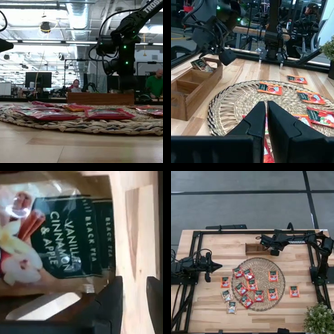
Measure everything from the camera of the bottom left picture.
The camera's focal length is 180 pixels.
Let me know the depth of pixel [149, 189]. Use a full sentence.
The estimated depth of pixel [149, 189] from the camera is 18.1 centimeters.
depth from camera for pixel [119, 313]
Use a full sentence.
In this image, the depth of pixel [119, 313] is roughly 7.8 centimeters.
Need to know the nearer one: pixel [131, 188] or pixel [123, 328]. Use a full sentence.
Of pixel [131, 188] and pixel [123, 328], the one in front from the camera's view is pixel [131, 188].
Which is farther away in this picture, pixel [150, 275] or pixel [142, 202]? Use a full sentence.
Depth comparison of pixel [150, 275] and pixel [142, 202]: the farther is pixel [150, 275].
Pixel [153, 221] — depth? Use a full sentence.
Seen from the camera, pixel [153, 221] lies at a depth of 19.9 centimeters.
